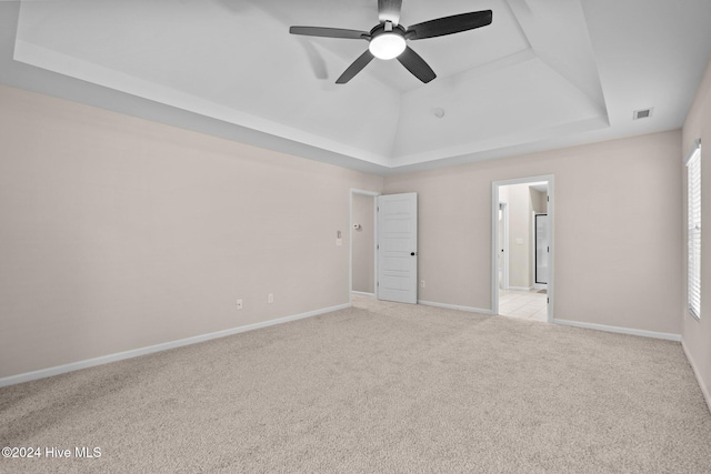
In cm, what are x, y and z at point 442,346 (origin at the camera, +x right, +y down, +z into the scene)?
(97, 122, 378)

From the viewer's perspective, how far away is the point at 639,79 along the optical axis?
2.87 m

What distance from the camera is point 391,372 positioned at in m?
3.06

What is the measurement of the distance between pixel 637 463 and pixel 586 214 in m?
3.51

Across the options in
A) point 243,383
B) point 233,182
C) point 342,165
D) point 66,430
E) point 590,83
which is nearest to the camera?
point 66,430

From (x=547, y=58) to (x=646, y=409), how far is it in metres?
3.30

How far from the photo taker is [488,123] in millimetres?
4641

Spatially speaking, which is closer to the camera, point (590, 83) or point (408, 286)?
point (590, 83)

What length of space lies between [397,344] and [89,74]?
151 inches

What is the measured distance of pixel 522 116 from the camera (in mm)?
4367

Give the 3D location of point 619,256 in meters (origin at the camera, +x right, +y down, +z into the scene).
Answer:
(3.37, 0.26, 4.33)

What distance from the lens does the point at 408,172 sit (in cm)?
640

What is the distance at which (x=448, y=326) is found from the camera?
182 inches

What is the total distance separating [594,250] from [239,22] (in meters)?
4.92

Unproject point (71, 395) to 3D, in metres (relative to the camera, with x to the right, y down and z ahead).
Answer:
(-2.20, 1.23, 2.63)

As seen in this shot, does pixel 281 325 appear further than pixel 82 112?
Yes

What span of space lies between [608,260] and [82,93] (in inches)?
239

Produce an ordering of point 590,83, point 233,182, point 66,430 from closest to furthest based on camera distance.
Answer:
point 66,430, point 590,83, point 233,182

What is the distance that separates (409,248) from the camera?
20.5 feet

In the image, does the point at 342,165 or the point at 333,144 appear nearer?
the point at 333,144

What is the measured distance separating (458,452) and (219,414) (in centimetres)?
157

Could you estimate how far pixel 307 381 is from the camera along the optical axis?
2.88 m

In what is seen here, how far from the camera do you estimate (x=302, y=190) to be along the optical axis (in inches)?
205
